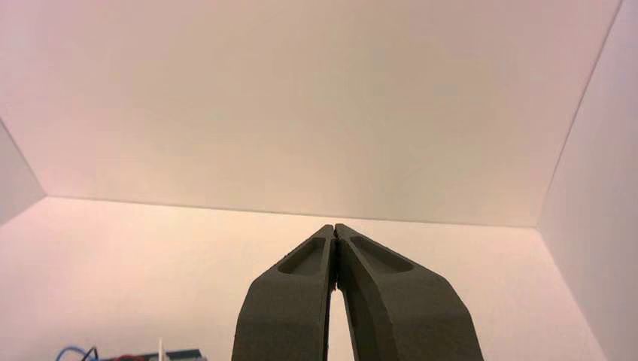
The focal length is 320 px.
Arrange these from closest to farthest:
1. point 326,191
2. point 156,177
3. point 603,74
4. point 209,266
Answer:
point 603,74
point 209,266
point 326,191
point 156,177

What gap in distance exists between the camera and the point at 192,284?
54.2 cm

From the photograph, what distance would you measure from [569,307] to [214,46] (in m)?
0.68

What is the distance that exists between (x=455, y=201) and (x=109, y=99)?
698mm

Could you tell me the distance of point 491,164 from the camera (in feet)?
1.81

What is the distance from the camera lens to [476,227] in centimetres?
61.2

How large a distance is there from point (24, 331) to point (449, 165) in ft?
2.41

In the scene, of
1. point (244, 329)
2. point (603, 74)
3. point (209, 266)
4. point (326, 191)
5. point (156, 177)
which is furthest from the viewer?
point (156, 177)

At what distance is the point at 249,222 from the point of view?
66.8 cm

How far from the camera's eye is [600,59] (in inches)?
17.70

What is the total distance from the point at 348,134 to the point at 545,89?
307 mm

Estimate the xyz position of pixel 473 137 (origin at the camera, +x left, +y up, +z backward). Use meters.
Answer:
(-0.267, 0.076, -0.534)

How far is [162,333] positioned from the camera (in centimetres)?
46.9

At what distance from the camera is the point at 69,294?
1.773 ft

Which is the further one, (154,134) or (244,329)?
(154,134)

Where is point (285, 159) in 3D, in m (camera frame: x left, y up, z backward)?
(0.055, 0.045, -0.620)

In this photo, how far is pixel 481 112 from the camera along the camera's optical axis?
0.51m

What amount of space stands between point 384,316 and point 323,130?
517 mm

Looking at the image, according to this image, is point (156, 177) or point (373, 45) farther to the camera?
point (156, 177)

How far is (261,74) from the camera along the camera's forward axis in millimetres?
541

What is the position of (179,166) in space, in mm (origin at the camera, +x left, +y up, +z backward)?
(286, 34, -679)

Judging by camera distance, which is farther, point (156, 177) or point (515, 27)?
point (156, 177)

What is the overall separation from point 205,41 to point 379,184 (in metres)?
0.40
